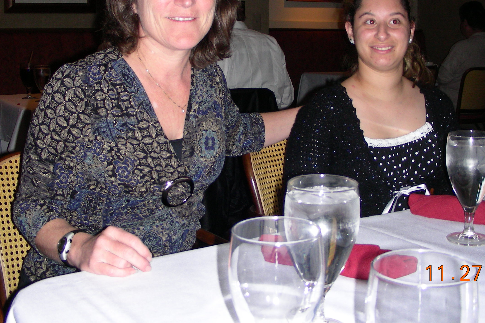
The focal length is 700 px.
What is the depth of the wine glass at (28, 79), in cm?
342.8
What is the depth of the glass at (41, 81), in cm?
332.5
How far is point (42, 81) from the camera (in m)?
3.282
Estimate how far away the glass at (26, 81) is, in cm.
342.8
